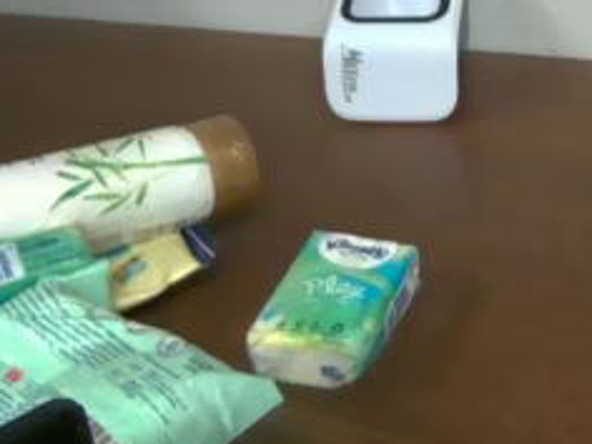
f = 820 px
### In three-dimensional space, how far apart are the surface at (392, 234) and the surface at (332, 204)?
4.9 centimetres.

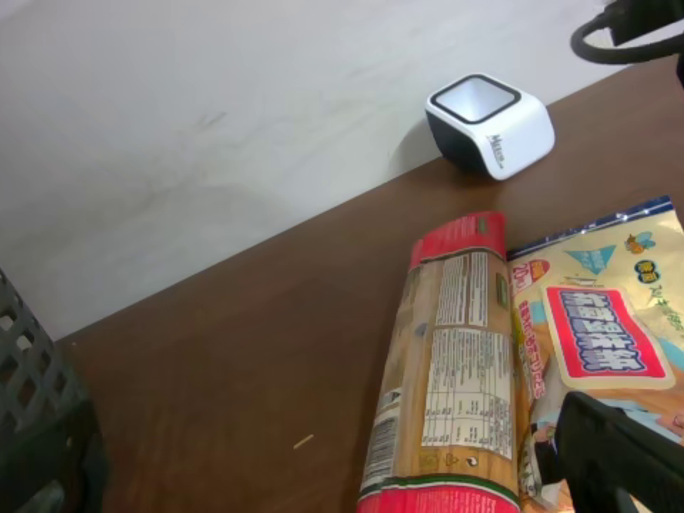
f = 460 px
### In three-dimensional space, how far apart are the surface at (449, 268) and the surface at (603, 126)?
31.4 centimetres.

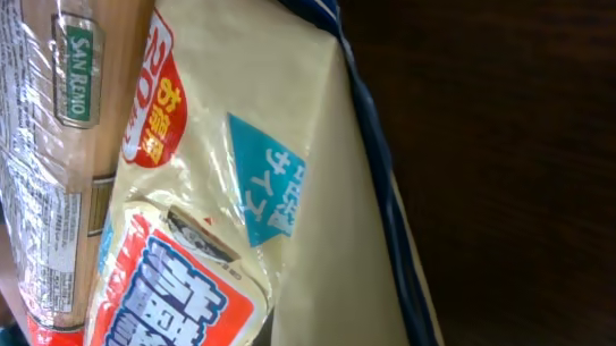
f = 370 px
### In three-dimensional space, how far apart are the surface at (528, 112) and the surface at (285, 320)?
5.8 centimetres.

